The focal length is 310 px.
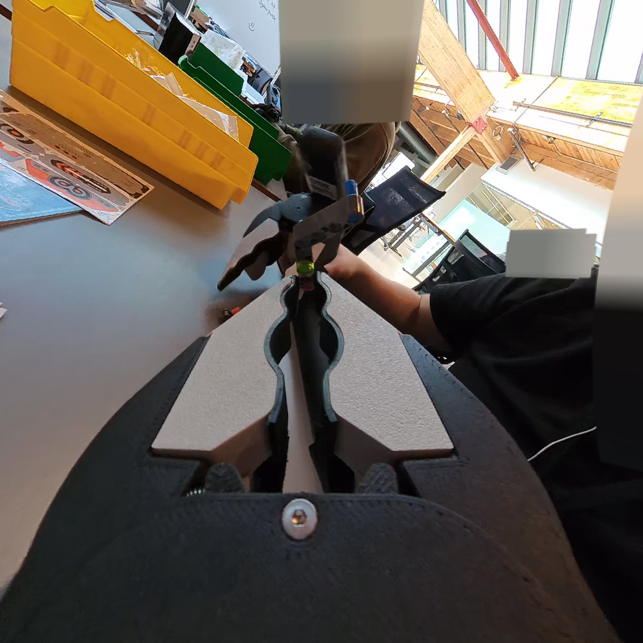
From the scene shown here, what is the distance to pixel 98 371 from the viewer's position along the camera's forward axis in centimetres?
18.9

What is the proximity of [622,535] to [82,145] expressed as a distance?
638mm

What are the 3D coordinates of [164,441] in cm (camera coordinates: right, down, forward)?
(-3.4, 2.5, 6.6)

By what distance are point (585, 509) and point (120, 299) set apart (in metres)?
0.42

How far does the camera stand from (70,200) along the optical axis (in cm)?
26.2

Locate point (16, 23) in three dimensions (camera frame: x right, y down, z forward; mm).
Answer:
(-313, -306, 283)

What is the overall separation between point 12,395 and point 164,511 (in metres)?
0.17

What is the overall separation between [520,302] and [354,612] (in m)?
0.45

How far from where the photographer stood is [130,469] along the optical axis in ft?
0.20

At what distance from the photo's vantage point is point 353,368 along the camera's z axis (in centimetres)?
8.5

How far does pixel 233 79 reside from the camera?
131.1 centimetres

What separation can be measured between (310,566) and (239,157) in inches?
18.33

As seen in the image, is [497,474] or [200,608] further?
[497,474]

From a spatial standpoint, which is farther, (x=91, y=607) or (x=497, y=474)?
(x=497, y=474)

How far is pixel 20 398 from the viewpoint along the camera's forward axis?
15.4 centimetres

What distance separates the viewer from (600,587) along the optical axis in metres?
0.27

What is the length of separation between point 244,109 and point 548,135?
6174mm

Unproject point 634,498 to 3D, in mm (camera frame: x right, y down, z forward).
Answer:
(250, 140, 267)

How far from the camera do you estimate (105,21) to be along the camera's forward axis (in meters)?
0.42

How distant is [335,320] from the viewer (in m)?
0.10
